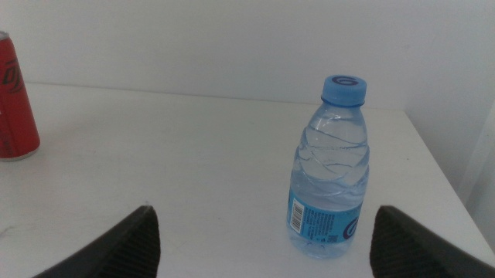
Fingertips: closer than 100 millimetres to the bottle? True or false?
False
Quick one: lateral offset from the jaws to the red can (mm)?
283 millimetres to the left
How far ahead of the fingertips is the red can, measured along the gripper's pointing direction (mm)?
297 millimetres
